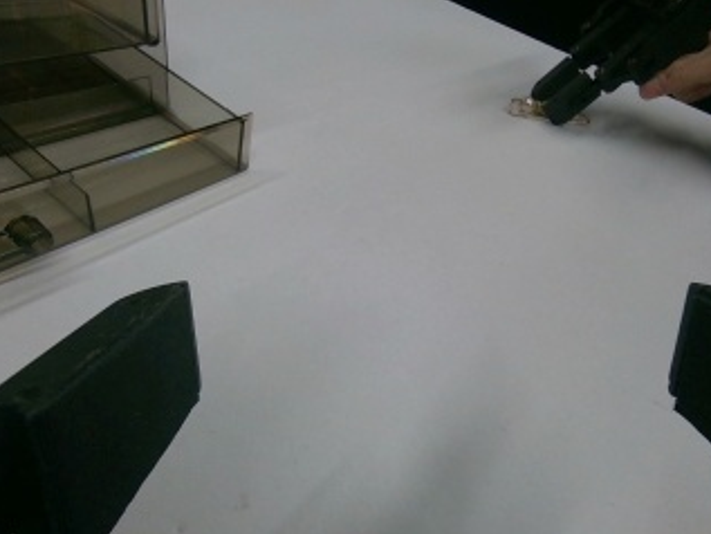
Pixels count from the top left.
**Question:** farther from camera: pixel (490,443) or pixel (28,25)?
**Answer:** pixel (28,25)

**Question:** Please give distance of pixel (490,443) from pixel (133,277).
**Answer:** 14.3 cm

**Question:** How far from the camera would you say pixel (133,277) is?
**Answer:** 18.8 cm

